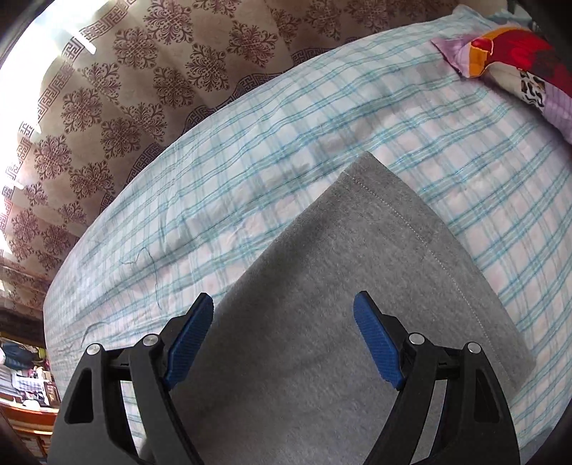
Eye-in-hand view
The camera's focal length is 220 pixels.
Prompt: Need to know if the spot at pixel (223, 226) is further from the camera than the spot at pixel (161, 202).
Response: no

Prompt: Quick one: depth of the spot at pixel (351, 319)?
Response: 5.7 inches

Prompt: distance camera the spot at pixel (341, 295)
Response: 6.0 inches

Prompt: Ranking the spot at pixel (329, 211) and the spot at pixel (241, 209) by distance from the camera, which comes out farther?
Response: the spot at pixel (241, 209)

